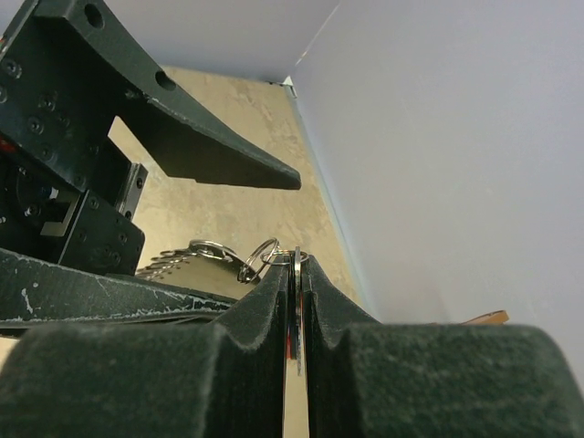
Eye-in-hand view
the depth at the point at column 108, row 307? The distance from the camera to the point at column 108, row 307 is 118 mm.
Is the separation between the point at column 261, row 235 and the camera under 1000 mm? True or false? true
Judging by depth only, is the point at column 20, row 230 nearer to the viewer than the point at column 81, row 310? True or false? false
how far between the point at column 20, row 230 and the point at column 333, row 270 The point at column 20, row 230 and the point at column 333, row 270 are 614 mm apart.
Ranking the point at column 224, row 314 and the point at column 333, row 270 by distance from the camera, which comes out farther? In this photo, of the point at column 224, row 314 and the point at column 333, row 270, the more distant one is the point at column 333, row 270.
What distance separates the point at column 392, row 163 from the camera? The point at column 392, row 163 appears at a camera distance of 677 mm.
